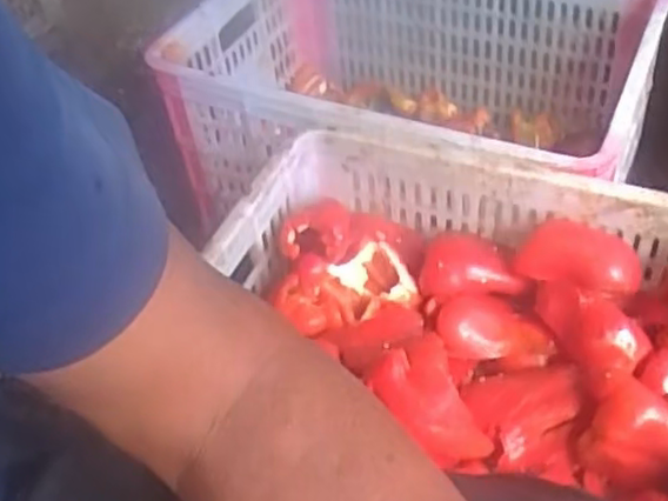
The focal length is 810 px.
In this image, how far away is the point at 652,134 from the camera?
1.146 metres

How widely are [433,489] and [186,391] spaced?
0.098m

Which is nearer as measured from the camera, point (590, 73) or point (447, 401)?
point (447, 401)

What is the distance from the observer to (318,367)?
13.16 inches

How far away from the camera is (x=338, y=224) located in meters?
0.737

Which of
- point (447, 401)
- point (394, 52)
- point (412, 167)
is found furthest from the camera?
point (394, 52)

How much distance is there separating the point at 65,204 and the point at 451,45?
0.914 meters

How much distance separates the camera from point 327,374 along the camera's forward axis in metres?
0.333

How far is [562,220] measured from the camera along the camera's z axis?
0.719 metres

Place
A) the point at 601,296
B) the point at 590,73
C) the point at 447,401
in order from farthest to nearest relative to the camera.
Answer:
the point at 590,73 > the point at 601,296 > the point at 447,401

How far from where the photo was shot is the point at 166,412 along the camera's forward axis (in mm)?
312

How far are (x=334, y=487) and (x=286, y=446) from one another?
0.024 meters

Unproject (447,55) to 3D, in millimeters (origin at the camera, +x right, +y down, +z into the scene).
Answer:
(159, -273, 1116)

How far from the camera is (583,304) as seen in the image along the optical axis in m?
0.661

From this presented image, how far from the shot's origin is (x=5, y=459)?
41.3cm

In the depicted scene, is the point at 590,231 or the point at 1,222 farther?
the point at 590,231

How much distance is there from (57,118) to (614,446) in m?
0.467

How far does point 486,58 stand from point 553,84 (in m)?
0.100

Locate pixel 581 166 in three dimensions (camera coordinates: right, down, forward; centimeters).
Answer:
(22.2, -7.5, 70.8)

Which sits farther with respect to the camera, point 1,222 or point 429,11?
point 429,11

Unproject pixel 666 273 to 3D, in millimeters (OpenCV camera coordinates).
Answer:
(304, 22, 722)

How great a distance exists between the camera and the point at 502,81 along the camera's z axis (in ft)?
3.601

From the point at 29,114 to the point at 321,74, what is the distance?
96.8 centimetres
